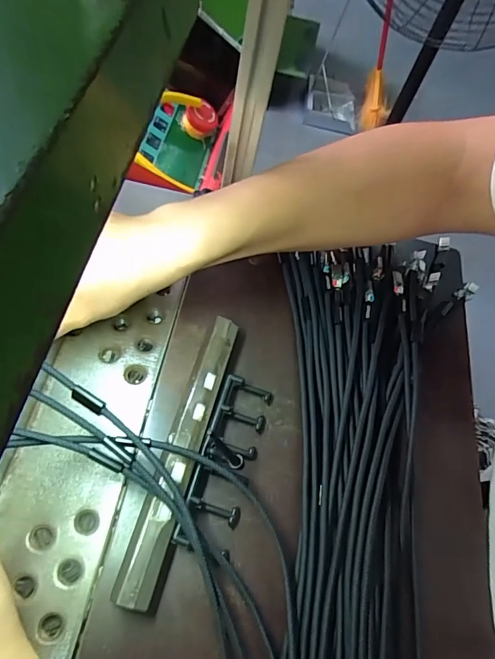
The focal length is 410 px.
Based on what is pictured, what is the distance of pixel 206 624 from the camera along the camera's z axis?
214 mm

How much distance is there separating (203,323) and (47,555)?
17.5 cm

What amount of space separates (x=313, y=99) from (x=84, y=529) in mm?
2199

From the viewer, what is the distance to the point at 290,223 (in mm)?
268

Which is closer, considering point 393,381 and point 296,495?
point 296,495

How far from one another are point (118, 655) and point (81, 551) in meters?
0.055

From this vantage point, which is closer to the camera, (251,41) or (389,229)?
(251,41)

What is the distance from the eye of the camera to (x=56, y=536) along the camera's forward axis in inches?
8.73

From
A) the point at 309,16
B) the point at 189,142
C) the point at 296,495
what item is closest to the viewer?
the point at 296,495

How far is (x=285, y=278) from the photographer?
33.4cm

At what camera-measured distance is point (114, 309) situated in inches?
9.83

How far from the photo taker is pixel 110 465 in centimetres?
21.4

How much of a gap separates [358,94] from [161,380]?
231.6 centimetres

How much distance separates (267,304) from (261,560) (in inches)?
7.01

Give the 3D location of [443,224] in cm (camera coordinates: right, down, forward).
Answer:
(13.5, -7.1, 29.9)

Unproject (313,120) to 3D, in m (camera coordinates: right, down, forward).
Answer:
(0.293, -0.936, 1.949)

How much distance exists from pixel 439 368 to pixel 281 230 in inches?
6.97

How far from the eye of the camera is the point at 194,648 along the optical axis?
0.682 ft

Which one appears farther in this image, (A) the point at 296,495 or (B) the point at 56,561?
(A) the point at 296,495

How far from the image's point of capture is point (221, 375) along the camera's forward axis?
0.268 meters

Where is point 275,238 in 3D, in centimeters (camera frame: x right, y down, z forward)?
(1.7, -5.9, 27.4)

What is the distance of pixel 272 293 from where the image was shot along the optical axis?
1.078ft

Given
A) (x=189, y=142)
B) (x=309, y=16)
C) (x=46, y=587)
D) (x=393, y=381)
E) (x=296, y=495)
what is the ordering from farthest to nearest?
(x=309, y=16), (x=189, y=142), (x=393, y=381), (x=296, y=495), (x=46, y=587)
